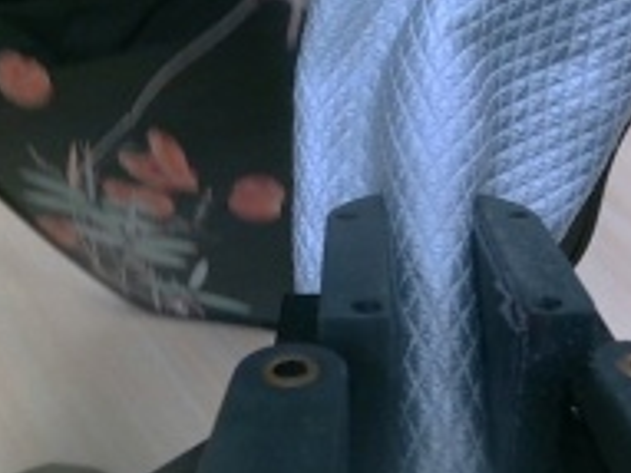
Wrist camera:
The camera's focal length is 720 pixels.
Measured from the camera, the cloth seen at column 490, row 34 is 0.098 m away.
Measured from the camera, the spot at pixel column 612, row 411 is 0.062 m away.
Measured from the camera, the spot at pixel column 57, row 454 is 0.256 m away.
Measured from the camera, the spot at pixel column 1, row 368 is 0.271 m away.
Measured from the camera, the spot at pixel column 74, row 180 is 0.219 m away.
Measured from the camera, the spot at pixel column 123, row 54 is 0.178 m away.
